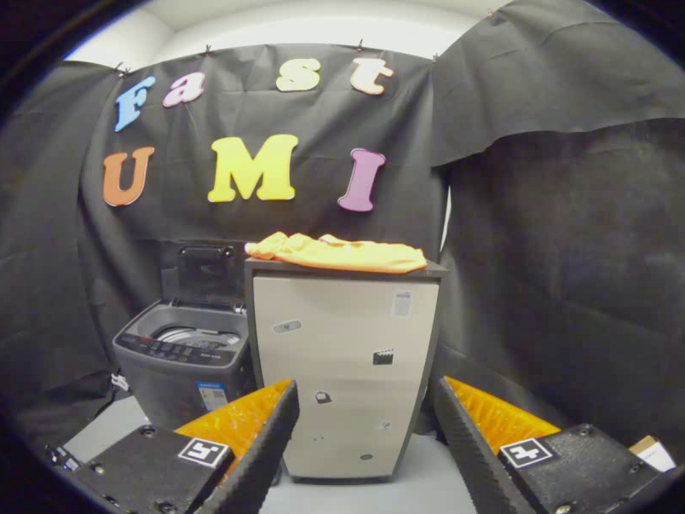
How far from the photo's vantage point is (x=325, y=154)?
1.056 metres

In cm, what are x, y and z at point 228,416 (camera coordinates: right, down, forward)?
(-5.5, 8.1, 9.7)

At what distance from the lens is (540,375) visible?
549 millimetres

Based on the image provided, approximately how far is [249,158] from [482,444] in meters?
1.183

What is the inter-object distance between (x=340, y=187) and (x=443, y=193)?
421 mm

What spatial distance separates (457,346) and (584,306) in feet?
1.924

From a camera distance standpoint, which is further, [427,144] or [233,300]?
[427,144]

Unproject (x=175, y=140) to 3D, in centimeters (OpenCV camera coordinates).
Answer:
(-77.5, -62.0, 96.1)

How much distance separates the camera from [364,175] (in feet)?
3.580

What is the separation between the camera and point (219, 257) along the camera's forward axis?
764mm

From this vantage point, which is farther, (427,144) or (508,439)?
(427,144)

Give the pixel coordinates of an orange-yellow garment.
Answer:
(339, 254)

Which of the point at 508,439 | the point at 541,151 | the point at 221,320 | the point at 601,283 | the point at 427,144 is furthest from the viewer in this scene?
the point at 427,144

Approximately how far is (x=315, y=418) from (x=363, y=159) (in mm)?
1055

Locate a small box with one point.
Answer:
(653,453)

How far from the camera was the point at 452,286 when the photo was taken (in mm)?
1016

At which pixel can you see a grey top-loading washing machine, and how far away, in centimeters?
(184,362), 49.2 centimeters

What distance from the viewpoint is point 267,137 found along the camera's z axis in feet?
3.335

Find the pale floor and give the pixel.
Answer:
[374,498]

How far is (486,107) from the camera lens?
0.649 meters

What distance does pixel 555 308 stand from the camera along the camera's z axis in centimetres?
53.4

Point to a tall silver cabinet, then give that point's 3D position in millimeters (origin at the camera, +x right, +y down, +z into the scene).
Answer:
[343,366], at (-2, 257, 522)
